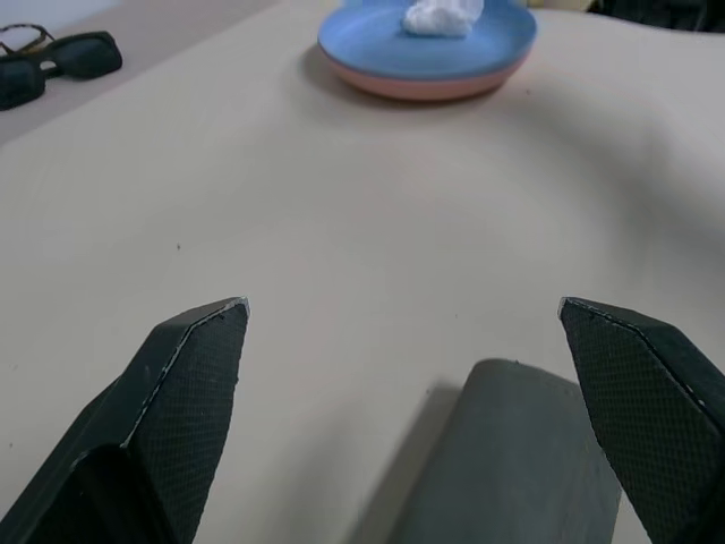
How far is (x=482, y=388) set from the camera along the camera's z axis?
0.165 metres

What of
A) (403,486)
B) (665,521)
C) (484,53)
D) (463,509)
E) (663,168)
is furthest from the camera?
(484,53)

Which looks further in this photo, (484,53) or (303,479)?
(484,53)

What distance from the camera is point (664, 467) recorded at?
0.217ft

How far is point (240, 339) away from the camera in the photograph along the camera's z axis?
96 mm

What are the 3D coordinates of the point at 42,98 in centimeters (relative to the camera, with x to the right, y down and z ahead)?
(-29.7, -16.5, 41.0)

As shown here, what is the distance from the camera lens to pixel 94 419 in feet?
0.195

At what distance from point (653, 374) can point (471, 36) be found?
1.409ft

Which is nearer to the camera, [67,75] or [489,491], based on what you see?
[489,491]

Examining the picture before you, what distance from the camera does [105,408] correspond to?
6.1 centimetres

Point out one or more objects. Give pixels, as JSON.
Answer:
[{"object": "salmon pink plate", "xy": [423, 87]}]

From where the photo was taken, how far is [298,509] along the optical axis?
0.546 feet

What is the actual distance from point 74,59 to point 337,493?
472mm

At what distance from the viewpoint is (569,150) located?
1.027ft

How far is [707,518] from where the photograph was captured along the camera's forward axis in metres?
0.060

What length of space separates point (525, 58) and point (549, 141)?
0.094 m

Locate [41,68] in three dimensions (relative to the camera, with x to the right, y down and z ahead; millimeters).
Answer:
(-309, -200, 425)

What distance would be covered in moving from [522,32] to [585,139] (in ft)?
0.461
